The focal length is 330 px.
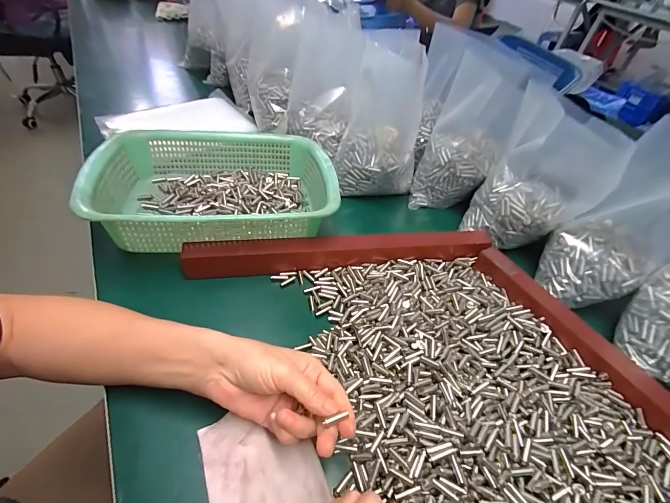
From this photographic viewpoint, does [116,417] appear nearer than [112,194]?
Yes

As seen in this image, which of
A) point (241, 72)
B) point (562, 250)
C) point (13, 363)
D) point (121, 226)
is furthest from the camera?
point (241, 72)

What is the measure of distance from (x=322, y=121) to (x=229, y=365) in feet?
1.443

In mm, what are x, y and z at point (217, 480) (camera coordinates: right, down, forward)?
(-92, 178, 260)

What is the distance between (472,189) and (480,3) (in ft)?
3.489

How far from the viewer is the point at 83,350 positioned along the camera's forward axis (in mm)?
279

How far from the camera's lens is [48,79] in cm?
185.6

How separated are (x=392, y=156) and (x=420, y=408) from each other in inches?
14.26

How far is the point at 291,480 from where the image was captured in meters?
0.267

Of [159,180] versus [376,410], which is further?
[159,180]

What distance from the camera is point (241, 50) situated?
0.697m

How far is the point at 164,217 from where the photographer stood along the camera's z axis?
0.346 m

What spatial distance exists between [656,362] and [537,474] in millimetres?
203

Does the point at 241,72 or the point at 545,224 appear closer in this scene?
the point at 545,224

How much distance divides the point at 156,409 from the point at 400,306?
261 mm

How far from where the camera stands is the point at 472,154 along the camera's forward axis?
1.682 feet

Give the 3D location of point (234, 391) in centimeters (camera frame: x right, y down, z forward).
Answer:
(-8.0, 11.1, 26.4)

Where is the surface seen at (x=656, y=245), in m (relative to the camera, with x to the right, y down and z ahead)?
(0.366, -0.006, 0.379)

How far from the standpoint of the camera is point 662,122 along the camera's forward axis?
0.344 m

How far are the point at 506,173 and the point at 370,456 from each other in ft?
1.332

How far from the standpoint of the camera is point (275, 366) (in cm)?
26.0

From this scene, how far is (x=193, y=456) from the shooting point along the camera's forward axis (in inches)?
10.72

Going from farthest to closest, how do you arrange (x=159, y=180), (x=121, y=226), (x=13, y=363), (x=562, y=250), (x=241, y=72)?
(x=241, y=72)
(x=159, y=180)
(x=562, y=250)
(x=121, y=226)
(x=13, y=363)
